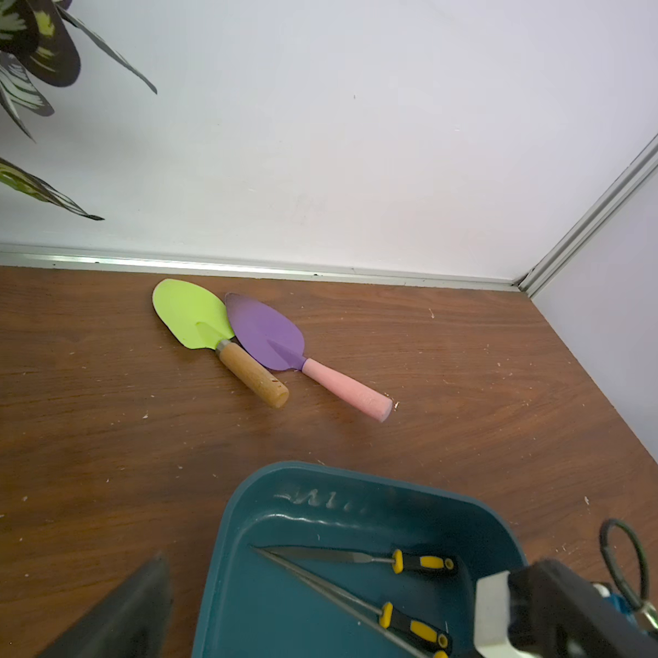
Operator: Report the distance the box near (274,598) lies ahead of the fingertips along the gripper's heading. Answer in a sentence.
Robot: Along the gripper's pointing direction, the box near (274,598) lies ahead of the fingertips by 10.7 cm.
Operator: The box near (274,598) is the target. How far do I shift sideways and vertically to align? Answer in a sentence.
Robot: For a straight-on approach to the box near (274,598), shift the end effector 5.3 cm to the left and 18.5 cm down.
